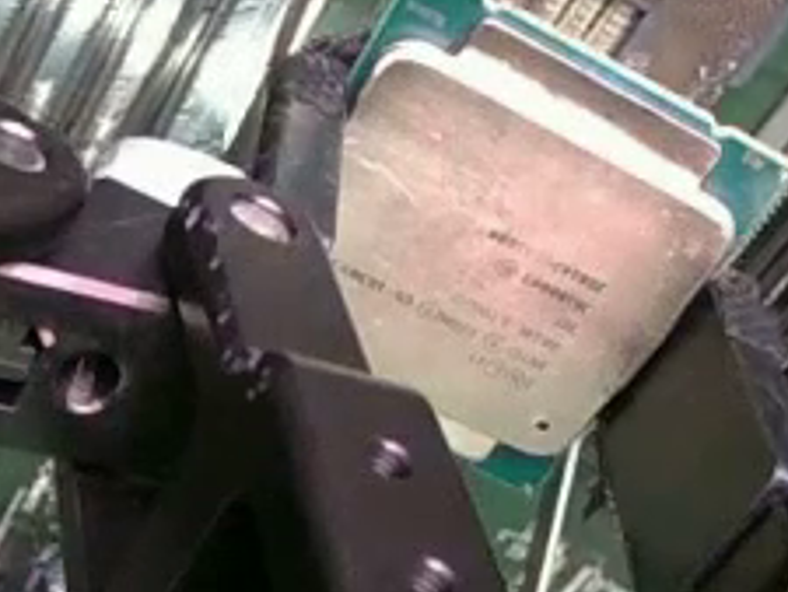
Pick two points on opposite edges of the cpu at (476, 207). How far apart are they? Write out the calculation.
Real size ~ 4.3 cm
Endpoints: (343, 132), (675, 320)
Apparent size = sqrt((675 - 343)**2 + (320 - 132)**2) = 382 px
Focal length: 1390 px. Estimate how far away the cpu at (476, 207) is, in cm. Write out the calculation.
Depth = focal length * real size / apparent size = 1390 * 4.3 / 382 = 15.6 cm
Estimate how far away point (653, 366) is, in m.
0.157
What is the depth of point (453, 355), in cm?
15.8
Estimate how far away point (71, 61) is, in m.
0.200
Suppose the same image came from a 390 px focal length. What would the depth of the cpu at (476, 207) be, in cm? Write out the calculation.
Depth = focal length * real size / apparent size = 390 * 4.3 / 382 = 4.4 cm
